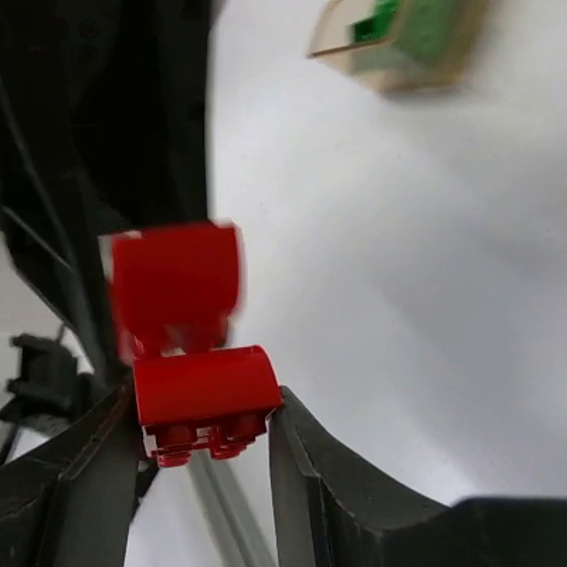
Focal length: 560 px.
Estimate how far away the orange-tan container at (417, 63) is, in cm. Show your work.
Actual span ≈ 10.2 cm
Edge pixels: (311, 42), (476, 42)
Apparent span = 476 − 311 = 165 px
Depth = focal length × actual span / apparent span = 560 × 10.2 / 165 = 34.6 cm
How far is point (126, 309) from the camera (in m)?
0.138
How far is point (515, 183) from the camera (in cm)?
29.2
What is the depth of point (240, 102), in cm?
57.3
